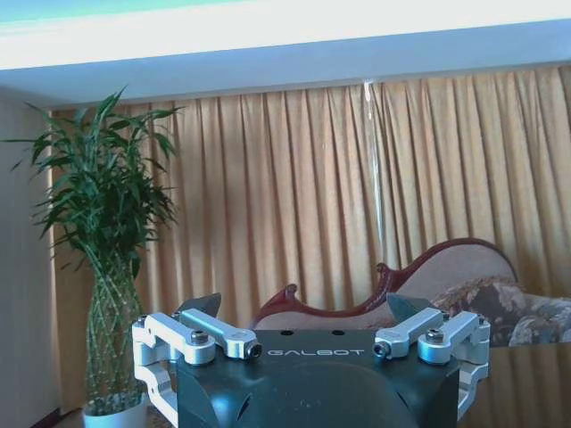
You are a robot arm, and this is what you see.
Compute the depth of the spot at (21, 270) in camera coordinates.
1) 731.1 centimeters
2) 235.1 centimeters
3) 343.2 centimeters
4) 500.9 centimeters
2) 235.1 centimeters
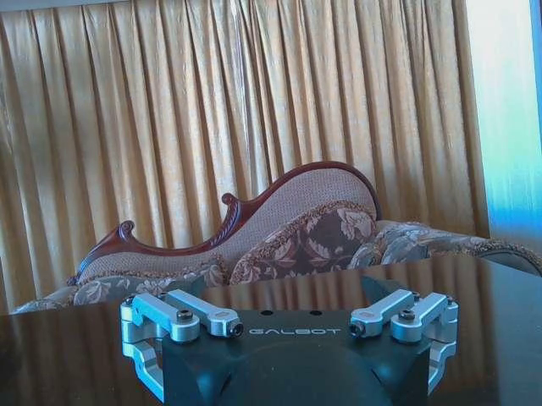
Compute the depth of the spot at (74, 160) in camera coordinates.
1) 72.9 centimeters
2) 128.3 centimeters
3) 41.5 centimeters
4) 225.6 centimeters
4) 225.6 centimeters
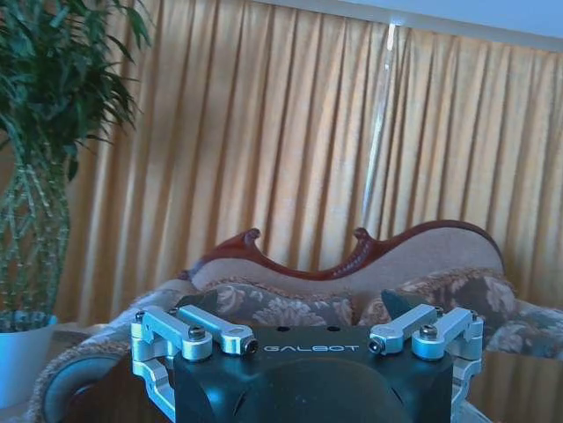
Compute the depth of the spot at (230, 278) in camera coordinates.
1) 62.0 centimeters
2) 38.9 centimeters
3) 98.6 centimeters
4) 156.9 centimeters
4) 156.9 centimeters
